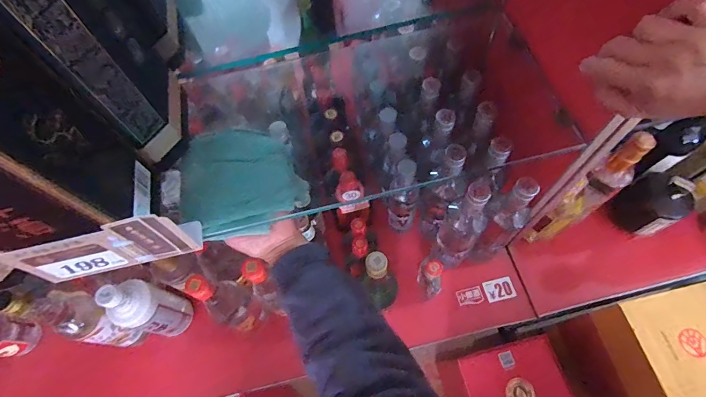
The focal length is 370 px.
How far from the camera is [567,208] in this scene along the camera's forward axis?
2.193ft

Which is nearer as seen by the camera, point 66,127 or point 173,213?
point 66,127

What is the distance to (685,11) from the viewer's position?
28.2cm

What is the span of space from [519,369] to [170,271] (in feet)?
1.94

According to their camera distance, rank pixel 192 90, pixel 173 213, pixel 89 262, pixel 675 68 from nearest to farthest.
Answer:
pixel 675 68
pixel 89 262
pixel 173 213
pixel 192 90

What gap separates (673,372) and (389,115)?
536mm

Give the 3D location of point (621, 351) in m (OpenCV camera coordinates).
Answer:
(0.386, 0.219, 0.535)

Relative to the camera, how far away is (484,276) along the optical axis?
0.75 metres

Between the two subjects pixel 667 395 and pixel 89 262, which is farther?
pixel 667 395

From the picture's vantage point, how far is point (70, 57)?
1.001 ft

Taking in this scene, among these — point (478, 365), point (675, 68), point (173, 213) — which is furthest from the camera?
point (478, 365)

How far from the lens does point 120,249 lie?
36.9 cm

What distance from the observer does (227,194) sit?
448mm

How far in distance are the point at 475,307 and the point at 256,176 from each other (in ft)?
1.69

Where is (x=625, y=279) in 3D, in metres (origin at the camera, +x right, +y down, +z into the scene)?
(0.568, 0.170, 0.777)

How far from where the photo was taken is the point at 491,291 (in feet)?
2.45

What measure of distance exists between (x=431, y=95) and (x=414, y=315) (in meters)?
0.41

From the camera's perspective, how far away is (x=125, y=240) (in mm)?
355

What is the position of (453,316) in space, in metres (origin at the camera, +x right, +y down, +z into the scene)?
(0.196, 0.230, 0.724)

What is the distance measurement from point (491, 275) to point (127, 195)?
65.7 centimetres

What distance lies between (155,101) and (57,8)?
12.6 centimetres

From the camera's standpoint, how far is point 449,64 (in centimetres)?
64.3

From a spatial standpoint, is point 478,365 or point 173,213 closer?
point 173,213
